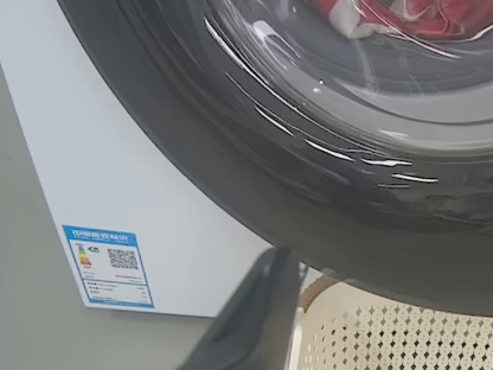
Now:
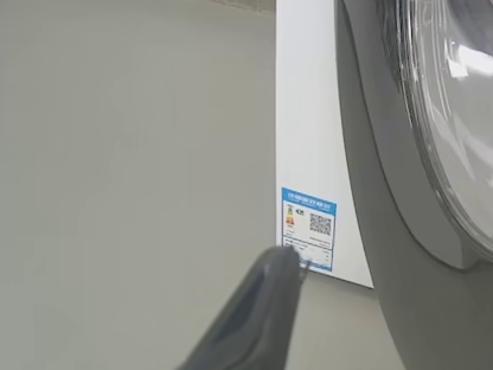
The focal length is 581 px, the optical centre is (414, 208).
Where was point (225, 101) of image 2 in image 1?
[13, 121]
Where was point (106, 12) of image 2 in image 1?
out of view
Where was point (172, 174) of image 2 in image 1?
out of view
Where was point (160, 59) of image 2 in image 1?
out of view
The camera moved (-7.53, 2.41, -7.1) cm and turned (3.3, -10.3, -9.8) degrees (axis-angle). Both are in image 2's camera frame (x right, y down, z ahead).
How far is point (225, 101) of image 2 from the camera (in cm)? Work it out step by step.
Match in image 1: (13, 121)
Lens distortion: too large to triangulate
Depth by eye ≈ 101.0 cm
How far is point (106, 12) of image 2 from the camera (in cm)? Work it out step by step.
Match in image 1: out of view, so can't triangulate
Depth by eye ≈ 118.0 cm
